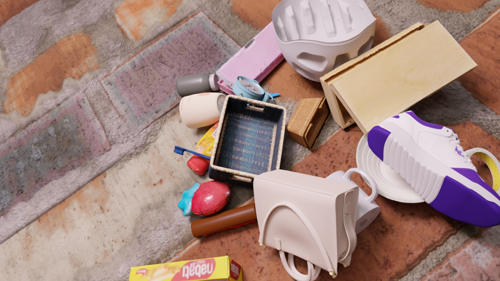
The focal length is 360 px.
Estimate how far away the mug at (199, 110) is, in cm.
90.1
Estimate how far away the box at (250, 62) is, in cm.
93.9
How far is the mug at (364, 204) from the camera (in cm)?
67.2
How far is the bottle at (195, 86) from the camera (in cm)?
97.1
